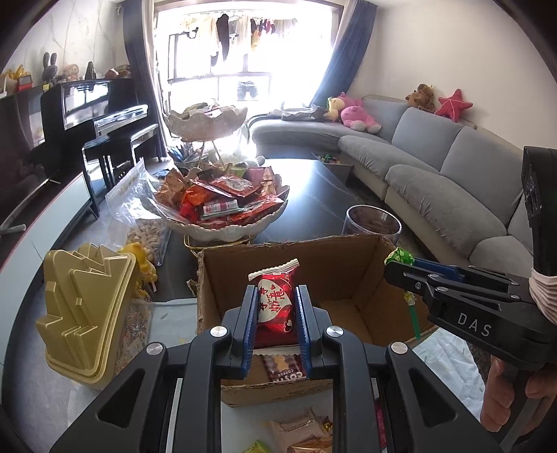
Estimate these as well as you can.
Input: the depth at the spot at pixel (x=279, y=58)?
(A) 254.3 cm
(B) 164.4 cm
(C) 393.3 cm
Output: A
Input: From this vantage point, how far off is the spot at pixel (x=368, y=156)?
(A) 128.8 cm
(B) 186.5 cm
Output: A
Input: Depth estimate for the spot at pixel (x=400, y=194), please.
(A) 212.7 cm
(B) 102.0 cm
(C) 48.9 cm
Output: B
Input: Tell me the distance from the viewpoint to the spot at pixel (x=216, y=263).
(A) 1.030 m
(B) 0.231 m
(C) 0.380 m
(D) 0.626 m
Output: B
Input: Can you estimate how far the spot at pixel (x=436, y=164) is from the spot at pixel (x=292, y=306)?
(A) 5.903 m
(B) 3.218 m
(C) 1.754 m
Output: C
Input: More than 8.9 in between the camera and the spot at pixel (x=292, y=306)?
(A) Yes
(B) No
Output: B
